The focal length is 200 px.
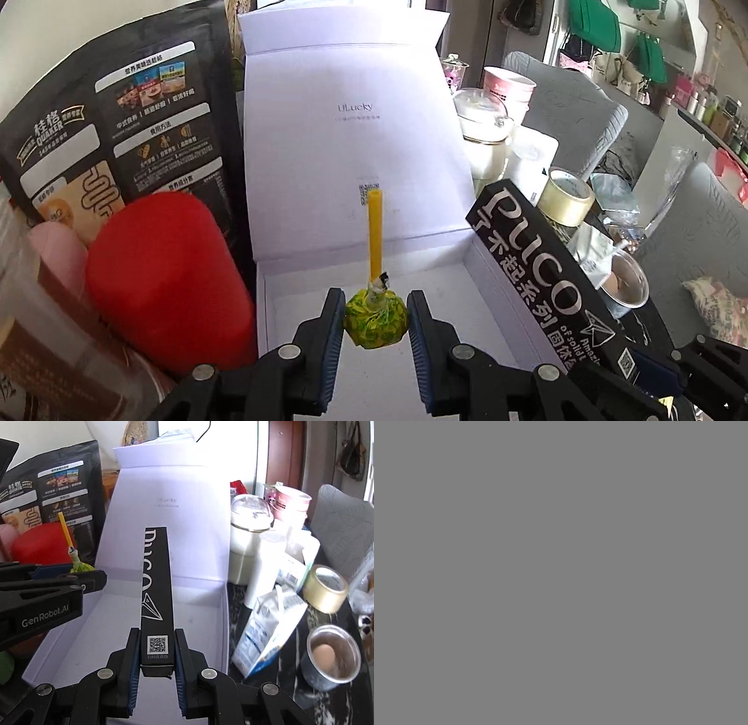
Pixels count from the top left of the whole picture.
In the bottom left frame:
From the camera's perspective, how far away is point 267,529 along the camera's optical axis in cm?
32.7

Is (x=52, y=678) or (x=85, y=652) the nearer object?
(x=52, y=678)

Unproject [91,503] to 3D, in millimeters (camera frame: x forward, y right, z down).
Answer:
(313, -164, -125)

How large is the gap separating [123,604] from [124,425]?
0.749 m

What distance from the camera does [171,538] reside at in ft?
1.075

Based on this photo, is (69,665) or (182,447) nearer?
(69,665)

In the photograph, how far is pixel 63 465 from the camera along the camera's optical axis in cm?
26.8

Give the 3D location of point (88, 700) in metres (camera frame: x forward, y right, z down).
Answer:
(0.056, -0.034, 0.046)

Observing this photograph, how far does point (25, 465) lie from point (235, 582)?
45.3cm

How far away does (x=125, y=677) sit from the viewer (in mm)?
75

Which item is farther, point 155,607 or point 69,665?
point 69,665

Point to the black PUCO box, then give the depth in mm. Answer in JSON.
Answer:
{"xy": [156, 600], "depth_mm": 120}

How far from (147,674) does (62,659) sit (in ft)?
0.710

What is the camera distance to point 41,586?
3.91 inches

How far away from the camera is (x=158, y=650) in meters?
0.099

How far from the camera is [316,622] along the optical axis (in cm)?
32.1

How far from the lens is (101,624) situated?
0.972 ft

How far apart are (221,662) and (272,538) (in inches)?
7.46
